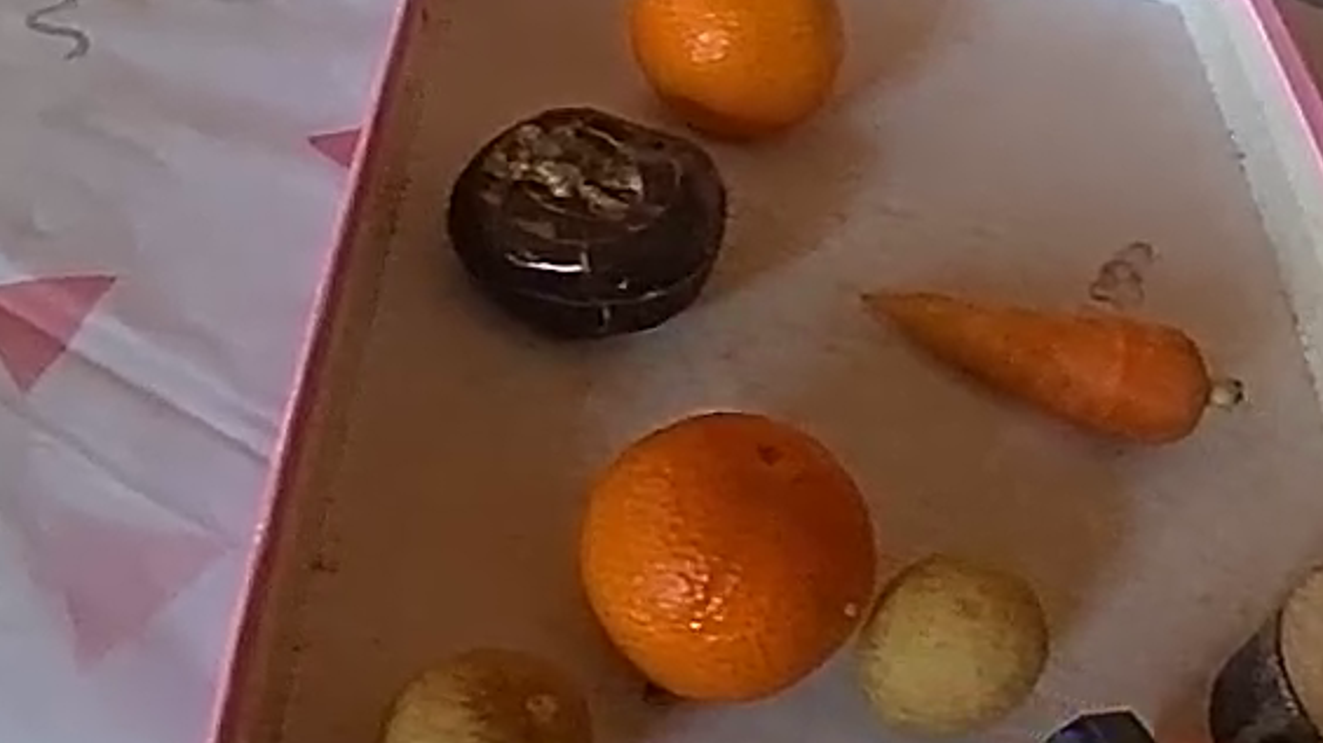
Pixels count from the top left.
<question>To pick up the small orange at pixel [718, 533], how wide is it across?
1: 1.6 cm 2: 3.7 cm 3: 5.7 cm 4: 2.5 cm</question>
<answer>2</answer>
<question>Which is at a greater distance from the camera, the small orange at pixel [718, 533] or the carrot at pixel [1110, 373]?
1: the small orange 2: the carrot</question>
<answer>2</answer>
